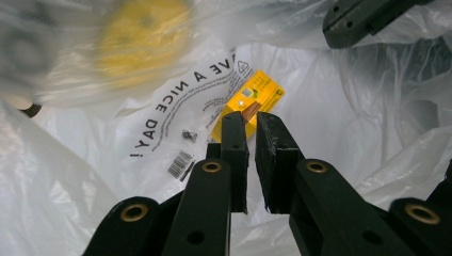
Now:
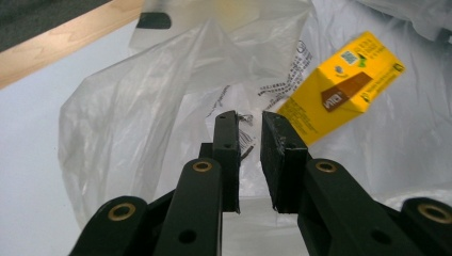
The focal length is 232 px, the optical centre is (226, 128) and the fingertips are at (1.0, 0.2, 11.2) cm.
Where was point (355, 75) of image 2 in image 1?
[251, 104]
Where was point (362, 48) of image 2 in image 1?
[255, 84]
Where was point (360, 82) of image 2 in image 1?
[254, 109]
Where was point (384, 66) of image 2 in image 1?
[269, 94]
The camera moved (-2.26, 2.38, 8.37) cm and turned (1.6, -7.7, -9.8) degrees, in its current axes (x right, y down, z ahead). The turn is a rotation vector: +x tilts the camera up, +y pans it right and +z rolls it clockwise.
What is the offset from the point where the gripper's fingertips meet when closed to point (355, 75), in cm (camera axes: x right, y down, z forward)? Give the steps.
Match in image 1: (251, 104)
Lens distortion: small
With the camera's turn undone = (251, 104) rotated by (-1.6, 7.7, 9.8) degrees = (286, 117)
Shift in x = 286 − 355 = -69 px
Pixels from centre = 286 − 226 = 60 px
Depth = (focal length × move right − pixels from centre × move ahead) ÷ shift = (232 × (-2.26) − 60 × 8.37) ÷ (-69) = (-524.32 − 502.2) ÷ (-69) = -1026.52 ÷ (-69) = 14.9 cm
Right of the camera = (x − centre x) × depth ÷ focal length = (355 − 226) × 14.9 ÷ 232 = 8.3 cm
Down from the camera = (y − centre y) × depth ÷ focal length = (75 − 128) × 14.9 ÷ 232 = -3.4 cm
From the fingertips = (right, down, depth) − fingertips = (8.3, -3.4, 14.9) − (1.0, 0.2, 11.2) = (7.3, -3.6, 3.7) cm
Between the fingers? no
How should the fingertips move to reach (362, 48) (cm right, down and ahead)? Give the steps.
Match in image 1: (255, 84)
Lens distortion: small
With the camera's turn undone = (255, 84) rotated by (-1.6, 7.7, 9.8) degrees = (294, 98)
Shift in x = 294 − 362 = -68 px
Pixels from centre = 294 − 226 = 68 px
Depth = (focal length × move right − pixels from centre × move ahead) ÷ shift = (232 × (-2.26) − 68 × 8.37) ÷ (-68) = (-524.32 − 569.16) ÷ (-68) = -1093.48 ÷ (-68) = 16.1 cm
Right of the camera = (x − centre x) × depth ÷ focal length = (362 − 226) × 16.1 ÷ 232 = 9.4 cm
Down from the camera = (y − centre y) × depth ÷ focal length = (48 − 128) × 16.1 ÷ 232 = -5.6 cm
From the fingertips = (right, down, depth) − fingertips = (9.4, -5.6, 16.1) − (1.0, 0.2, 11.2) = (8.4, -5.8, 4.9) cm
Between the fingers? no
